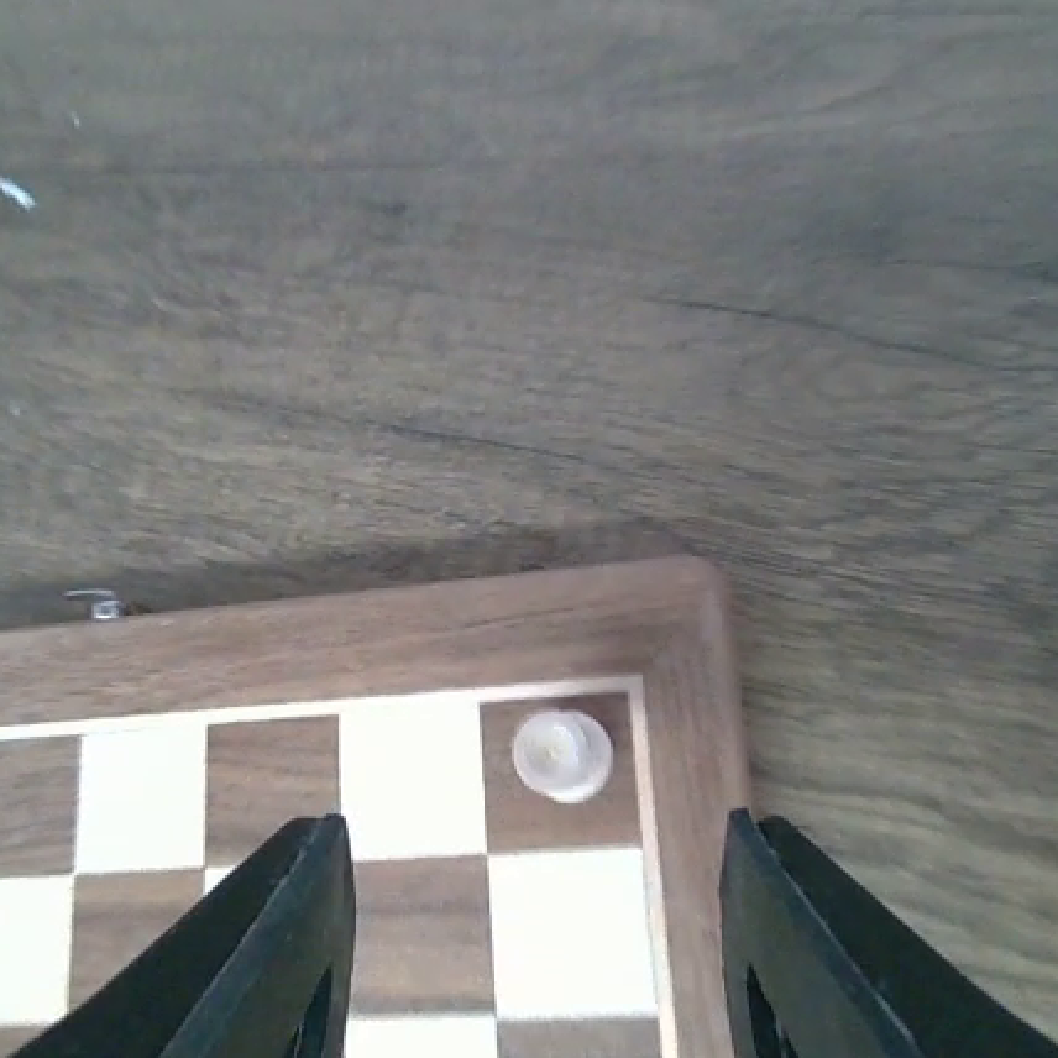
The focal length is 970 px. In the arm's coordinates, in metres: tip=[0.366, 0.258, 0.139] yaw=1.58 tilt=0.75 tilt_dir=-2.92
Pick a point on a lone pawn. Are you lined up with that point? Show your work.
Lone pawn: pixel (562, 752)
Where the gripper would land, going straight down: (629, 850)
Error right in the image ≈ -0.008 m
Error up in the image ≈ 0.016 m
Image right, in the arm's axes = (cos(yaw), sin(yaw)) = (cos(1.58), sin(1.58)) = (-0.009, 1.000)
Image up, in the arm's axes = (-sin(yaw), cos(yaw)) = (-1.000, -0.009)
Move = error right · image right + error up · image up = -0.008 · (-0.009, 1.000) + 0.016 · (-1.000, -0.009) = (-0.016, -0.008) m
New position = tip + move = (0.366, 0.258) + (-0.016, -0.008) = (0.350, 0.250) m
Distance to move = √((-0.016)² + (-0.008)²) = 0.018 m
Lined up (within 0.02 m)? 0.018 < 0.02, so yes
